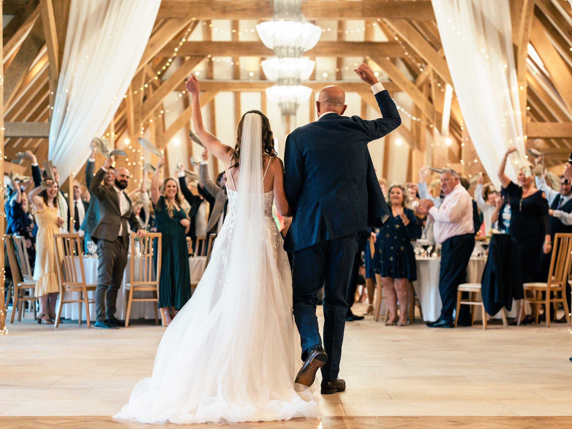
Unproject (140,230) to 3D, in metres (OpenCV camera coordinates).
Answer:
(-1.39, 0.16, 6.09)

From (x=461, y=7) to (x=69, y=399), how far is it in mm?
5567

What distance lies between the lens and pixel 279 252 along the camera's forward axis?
3269 millimetres

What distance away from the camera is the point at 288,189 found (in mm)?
3264

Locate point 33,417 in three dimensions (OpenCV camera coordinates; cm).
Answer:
(-110, 88, 279)

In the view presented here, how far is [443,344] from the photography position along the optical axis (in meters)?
5.01

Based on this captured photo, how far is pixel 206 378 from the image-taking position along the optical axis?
2.85 meters

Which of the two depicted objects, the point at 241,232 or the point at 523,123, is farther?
the point at 523,123

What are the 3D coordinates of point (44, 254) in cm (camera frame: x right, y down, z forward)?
(-240, 40, 638)

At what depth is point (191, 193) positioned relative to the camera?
7.71 meters

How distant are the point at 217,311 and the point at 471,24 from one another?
5.03 m

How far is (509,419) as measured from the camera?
2.75 metres

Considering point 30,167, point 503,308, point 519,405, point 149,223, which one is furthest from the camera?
point 30,167

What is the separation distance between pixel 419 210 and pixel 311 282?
133 inches

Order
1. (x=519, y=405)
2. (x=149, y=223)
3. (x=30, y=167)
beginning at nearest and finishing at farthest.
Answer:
(x=519, y=405) → (x=149, y=223) → (x=30, y=167)

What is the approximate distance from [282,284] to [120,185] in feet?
11.6

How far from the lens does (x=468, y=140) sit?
34.3 ft

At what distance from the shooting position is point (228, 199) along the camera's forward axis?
10.9ft

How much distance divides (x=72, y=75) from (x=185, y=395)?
17.0ft

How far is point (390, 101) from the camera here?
11.0 ft

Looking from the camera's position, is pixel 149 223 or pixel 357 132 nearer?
pixel 357 132

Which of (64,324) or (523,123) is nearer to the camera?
(64,324)

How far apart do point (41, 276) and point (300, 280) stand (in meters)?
3.98
